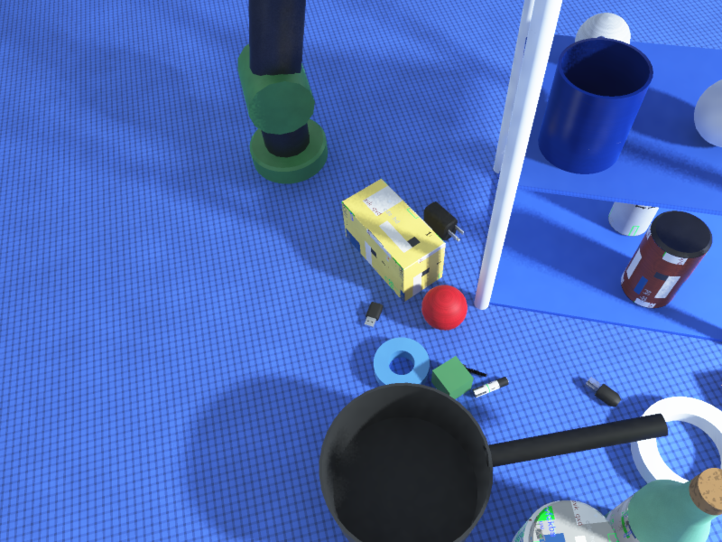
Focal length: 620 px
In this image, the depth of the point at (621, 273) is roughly 80.9 cm.
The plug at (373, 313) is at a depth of 79.2 cm.
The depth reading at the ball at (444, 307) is 74.3 cm.
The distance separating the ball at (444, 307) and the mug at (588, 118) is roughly 28.4 cm.
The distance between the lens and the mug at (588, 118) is 54.7 cm.
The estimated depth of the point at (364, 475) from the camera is 69.0 cm.
